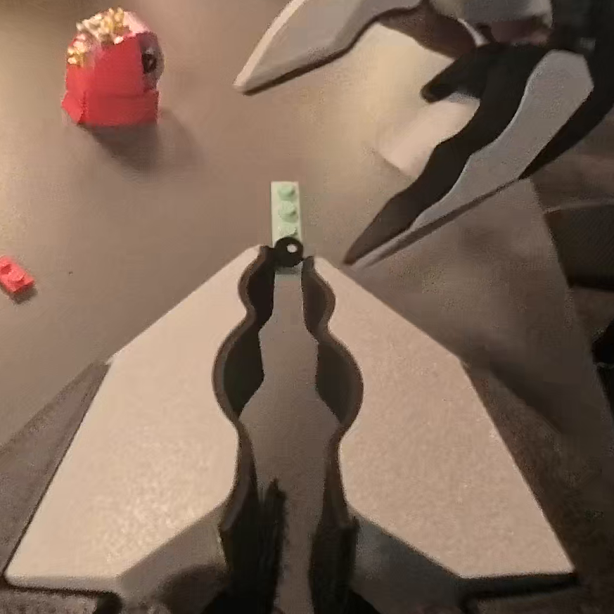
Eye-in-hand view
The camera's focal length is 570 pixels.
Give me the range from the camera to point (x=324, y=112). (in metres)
The camera is separated from point (x=324, y=112) by 0.324 metres.
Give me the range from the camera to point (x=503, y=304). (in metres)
The camera is separated from point (x=503, y=304) by 0.263 metres.
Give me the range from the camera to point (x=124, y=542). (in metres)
The camera is separated from point (x=124, y=542) by 0.067 metres.
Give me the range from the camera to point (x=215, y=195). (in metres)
The camera is separated from point (x=215, y=195) by 0.259 metres.
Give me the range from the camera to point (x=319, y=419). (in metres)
The camera is separated from point (x=319, y=419) by 0.201 metres.
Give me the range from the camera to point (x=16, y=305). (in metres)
The camera is separated from point (x=16, y=305) by 0.197 metres.
